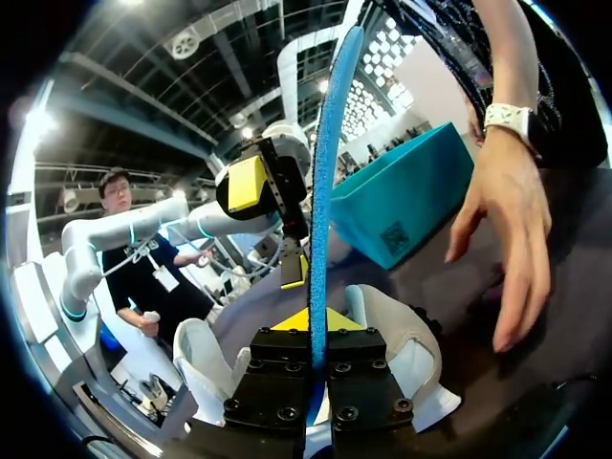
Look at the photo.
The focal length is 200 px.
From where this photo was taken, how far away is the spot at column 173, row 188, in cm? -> 591.2 cm.
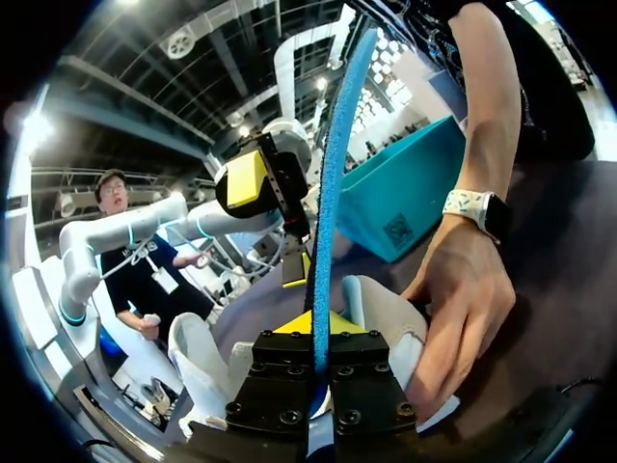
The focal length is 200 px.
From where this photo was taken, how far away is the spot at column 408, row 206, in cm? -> 30.4 cm.
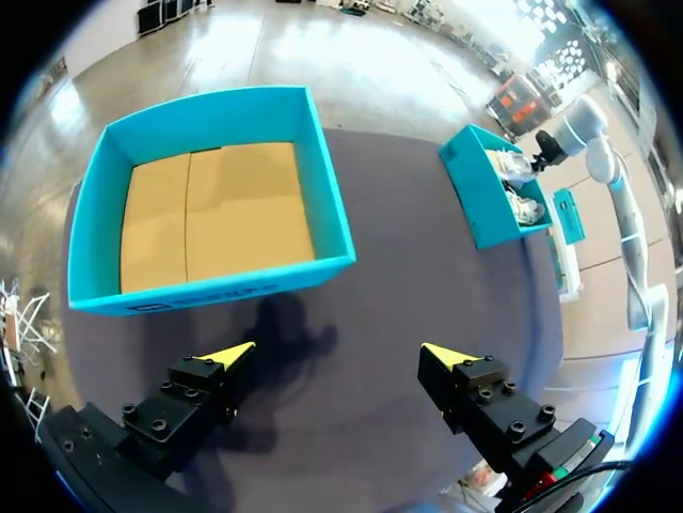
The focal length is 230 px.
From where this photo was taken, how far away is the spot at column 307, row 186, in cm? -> 33.9 cm.
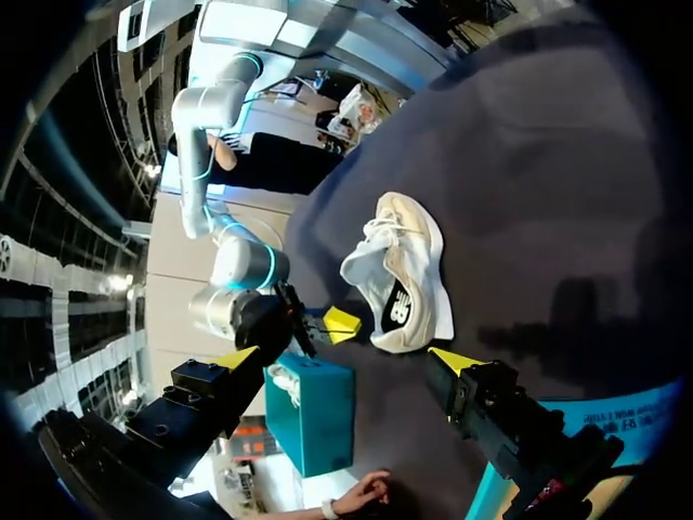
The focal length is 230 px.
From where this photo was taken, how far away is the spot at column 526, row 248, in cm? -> 22.7 cm.
